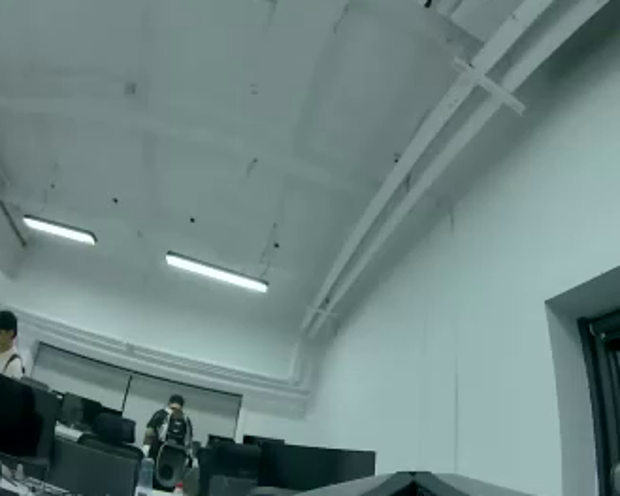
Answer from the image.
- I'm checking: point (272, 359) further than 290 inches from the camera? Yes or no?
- no
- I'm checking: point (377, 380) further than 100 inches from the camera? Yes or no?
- no
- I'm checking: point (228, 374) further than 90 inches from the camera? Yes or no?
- yes
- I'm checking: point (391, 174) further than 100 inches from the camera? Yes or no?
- no
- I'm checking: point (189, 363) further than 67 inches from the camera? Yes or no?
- yes
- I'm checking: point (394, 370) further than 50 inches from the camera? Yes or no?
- yes
